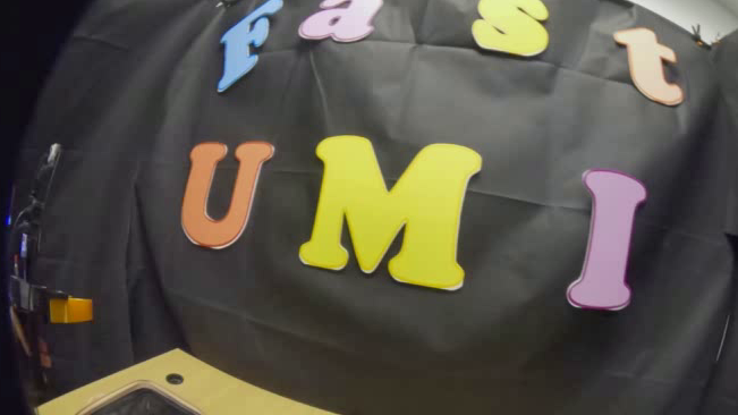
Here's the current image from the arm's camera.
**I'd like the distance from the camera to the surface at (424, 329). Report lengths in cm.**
76.5

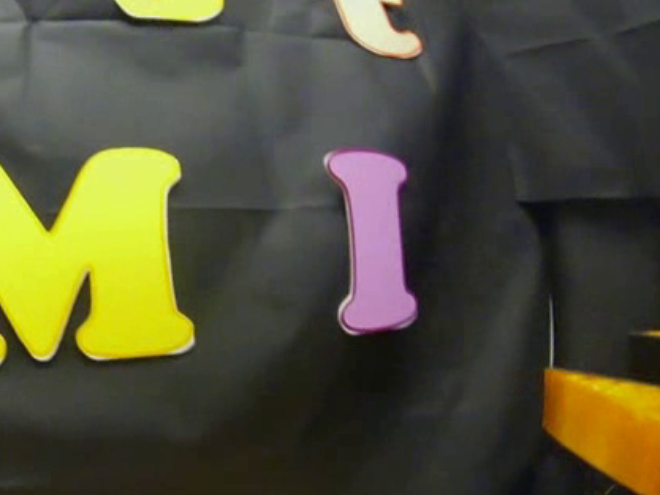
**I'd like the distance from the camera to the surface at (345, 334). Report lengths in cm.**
67.0

